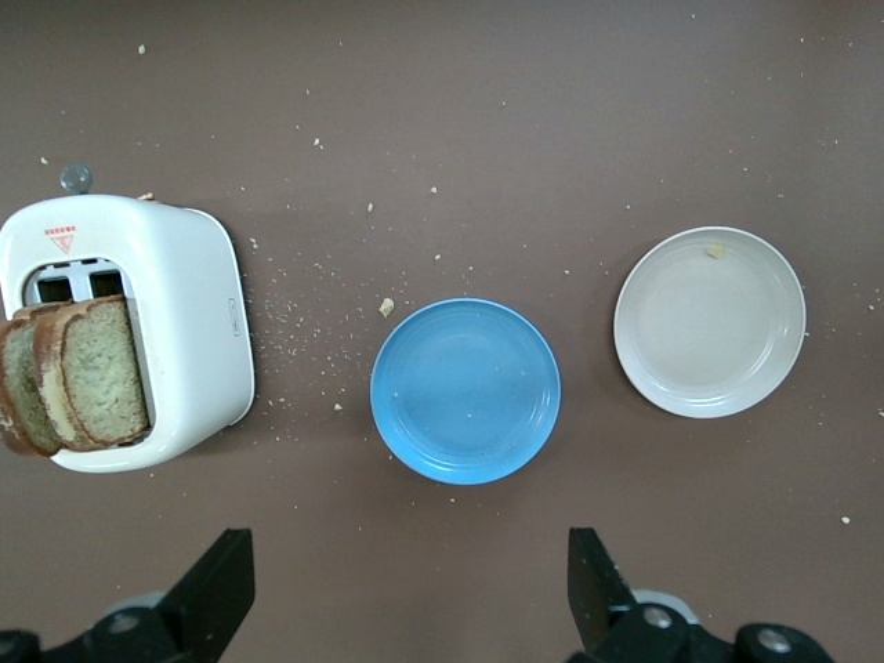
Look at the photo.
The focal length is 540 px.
Along the tool's up/down axis, how far is the toaster at pixel (75, 247) from the gripper's pointing line?
A: down by 0.109 meters
B: up by 0.109 meters
B: up by 0.109 meters

Is the gripper's aim off the blue plate at pixel (464, 376) by no more than 0.02 meters?
A: No
B: Yes
A: No

If we only count the gripper's forward direction, how far is the toaster at pixel (75, 247) from the fingertips?
A: 0.252 meters
B: 0.118 meters
A: 0.252 meters

Give the horizontal offset in the image from the fingertips to the toaster at pixel (75, 247).
A: right by 0.275 meters
B: left by 0.275 meters
B: left by 0.275 meters

